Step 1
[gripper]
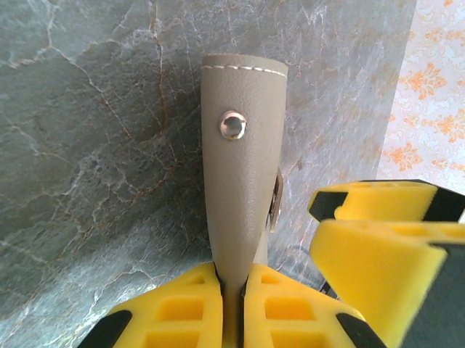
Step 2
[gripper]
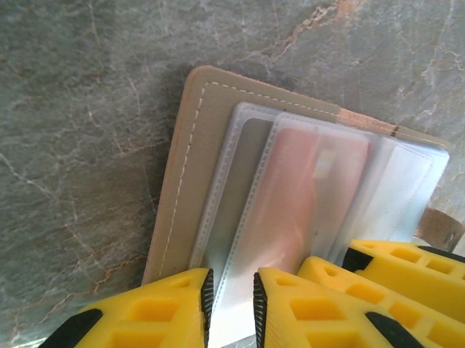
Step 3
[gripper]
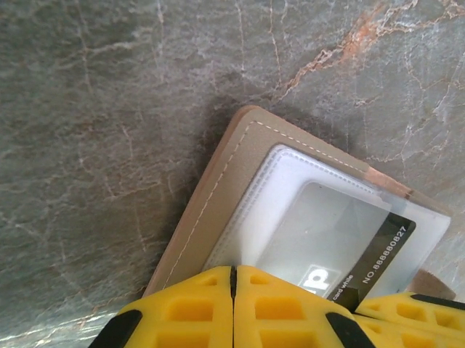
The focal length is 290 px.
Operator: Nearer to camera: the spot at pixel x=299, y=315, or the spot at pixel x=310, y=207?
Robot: The spot at pixel x=299, y=315
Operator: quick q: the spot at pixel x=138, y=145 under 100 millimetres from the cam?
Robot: Yes
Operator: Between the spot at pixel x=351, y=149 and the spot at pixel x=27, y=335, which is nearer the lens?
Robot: The spot at pixel x=27, y=335
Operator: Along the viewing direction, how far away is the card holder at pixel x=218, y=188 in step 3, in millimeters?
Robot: Approximately 77 millimetres
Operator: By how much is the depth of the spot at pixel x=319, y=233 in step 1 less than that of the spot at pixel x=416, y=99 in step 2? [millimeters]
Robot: 28 millimetres
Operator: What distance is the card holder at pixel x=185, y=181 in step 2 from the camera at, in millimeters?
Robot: Approximately 80 millimetres
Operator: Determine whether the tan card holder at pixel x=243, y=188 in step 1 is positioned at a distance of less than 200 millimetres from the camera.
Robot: Yes
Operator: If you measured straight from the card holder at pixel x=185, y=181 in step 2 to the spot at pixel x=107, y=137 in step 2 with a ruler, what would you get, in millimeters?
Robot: Approximately 23 millimetres
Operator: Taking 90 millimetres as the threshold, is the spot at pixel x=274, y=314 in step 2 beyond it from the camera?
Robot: No
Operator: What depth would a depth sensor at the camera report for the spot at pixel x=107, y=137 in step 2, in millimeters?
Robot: Approximately 69 millimetres
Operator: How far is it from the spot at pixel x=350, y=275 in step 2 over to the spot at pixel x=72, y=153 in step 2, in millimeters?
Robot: Approximately 97 millimetres
